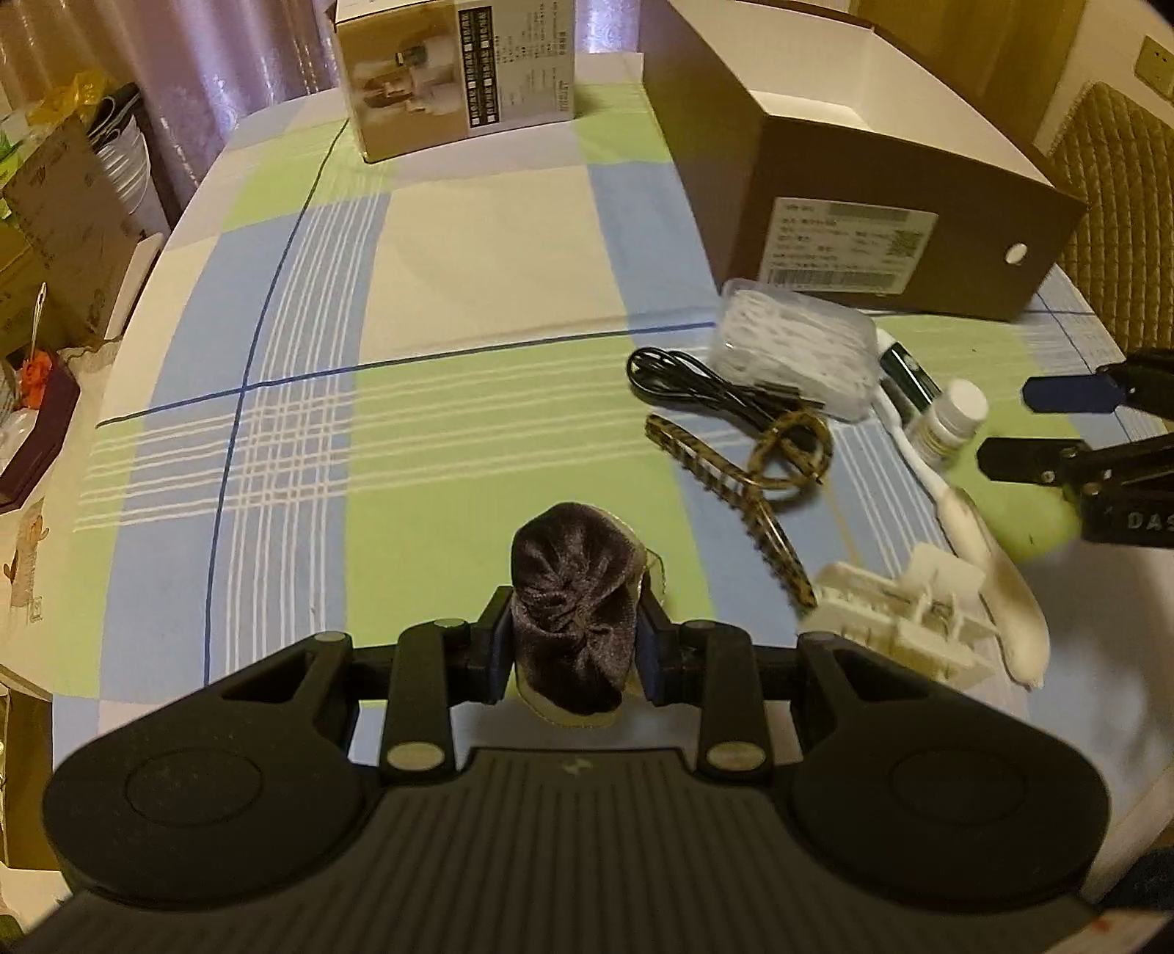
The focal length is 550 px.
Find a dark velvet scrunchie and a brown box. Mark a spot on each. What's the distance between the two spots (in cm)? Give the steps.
Dark velvet scrunchie: at (577, 568), depth ~ 13.4 cm
Brown box: at (837, 173), depth ~ 21.5 cm
Offset across the image ~ 20.9 cm
Depth offset = 21.5 - 13.4 = 8.1 cm
Total distance = sqrt(offset across the image**2 + depth offset**2) = sqrt(20.9**2 + 8.1**2) = 22.4 cm
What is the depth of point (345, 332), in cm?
28.5
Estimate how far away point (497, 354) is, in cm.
27.5
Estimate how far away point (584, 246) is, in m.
0.318
